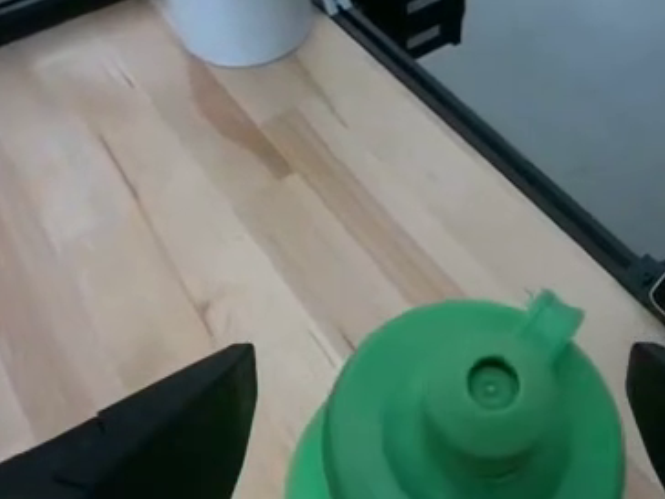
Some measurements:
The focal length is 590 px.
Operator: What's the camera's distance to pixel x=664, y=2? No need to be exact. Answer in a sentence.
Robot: Its depth is about 167 centimeters.
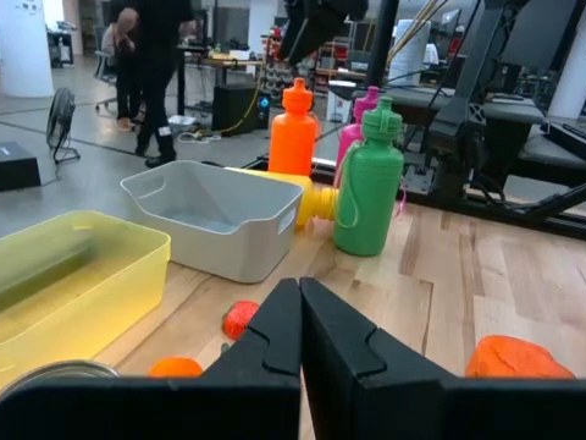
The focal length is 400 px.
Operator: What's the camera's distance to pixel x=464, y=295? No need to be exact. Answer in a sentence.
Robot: Its depth is about 47 centimeters.
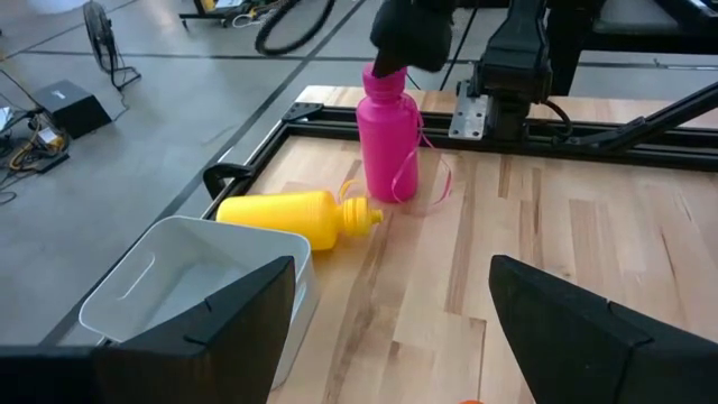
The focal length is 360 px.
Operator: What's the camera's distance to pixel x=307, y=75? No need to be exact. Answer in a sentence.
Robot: Its depth is about 287 centimeters.
